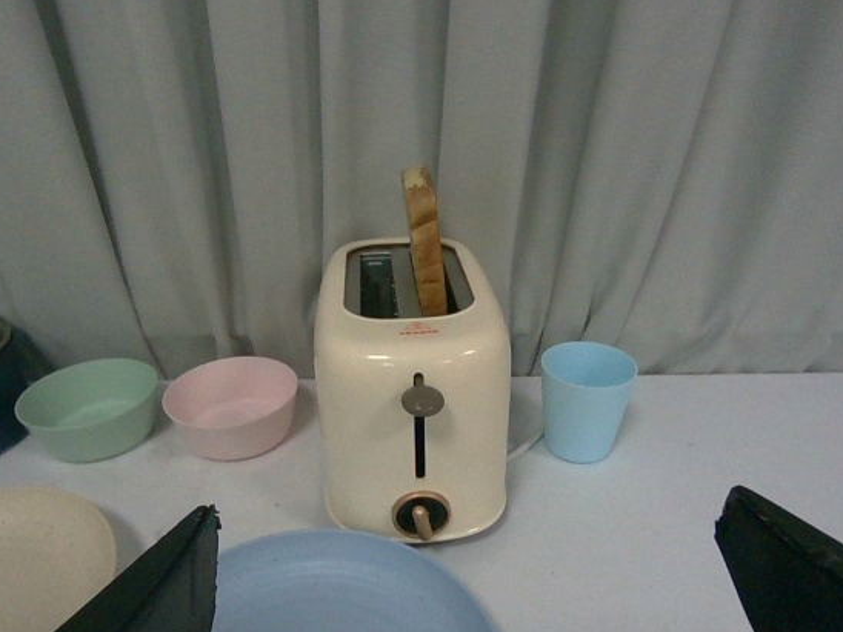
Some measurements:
Which side of the cream-beige plate at pixel 2,563 would you tap to send it away from the middle of the picture, right or left? Answer: right
Where would you grab the cream-beige plate at pixel 2,563, its left or right side, to pull it out toward the nearest side edge of the image? Answer: left
